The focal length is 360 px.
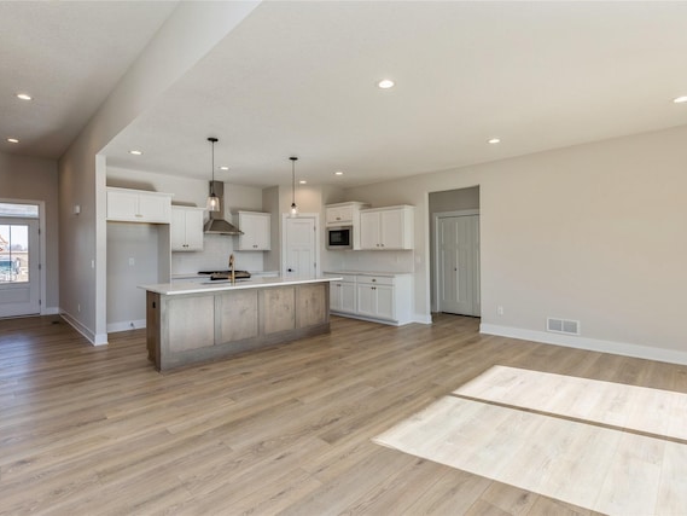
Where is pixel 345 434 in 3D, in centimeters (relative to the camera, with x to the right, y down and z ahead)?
(2, 125, 256)

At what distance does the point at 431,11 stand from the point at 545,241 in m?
3.97

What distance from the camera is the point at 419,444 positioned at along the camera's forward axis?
2.43 m

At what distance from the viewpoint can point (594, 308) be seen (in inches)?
185

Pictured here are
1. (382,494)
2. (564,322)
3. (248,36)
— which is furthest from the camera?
(564,322)

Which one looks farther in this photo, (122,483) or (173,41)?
(173,41)

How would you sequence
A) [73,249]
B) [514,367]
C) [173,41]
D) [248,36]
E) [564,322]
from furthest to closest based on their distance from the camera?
[73,249]
[564,322]
[514,367]
[173,41]
[248,36]

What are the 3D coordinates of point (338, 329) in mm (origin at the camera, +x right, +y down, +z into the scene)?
(-83, 1184, 6019)

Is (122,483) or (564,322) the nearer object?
(122,483)

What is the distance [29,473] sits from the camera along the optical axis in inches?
82.6

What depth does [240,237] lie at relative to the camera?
23.5 feet

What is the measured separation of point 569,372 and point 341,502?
3089 mm

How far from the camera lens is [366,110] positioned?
3544 millimetres

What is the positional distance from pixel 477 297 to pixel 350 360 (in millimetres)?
3853

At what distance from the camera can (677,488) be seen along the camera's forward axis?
197 cm

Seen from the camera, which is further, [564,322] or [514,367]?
[564,322]

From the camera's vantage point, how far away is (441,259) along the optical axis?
7.76 meters

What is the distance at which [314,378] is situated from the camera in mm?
3661

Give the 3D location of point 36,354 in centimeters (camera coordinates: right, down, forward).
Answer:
(-380, 120, 444)

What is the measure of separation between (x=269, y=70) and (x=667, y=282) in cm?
482

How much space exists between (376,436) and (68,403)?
2621mm

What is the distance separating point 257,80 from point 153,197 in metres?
3.72

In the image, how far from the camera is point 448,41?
7.85 feet
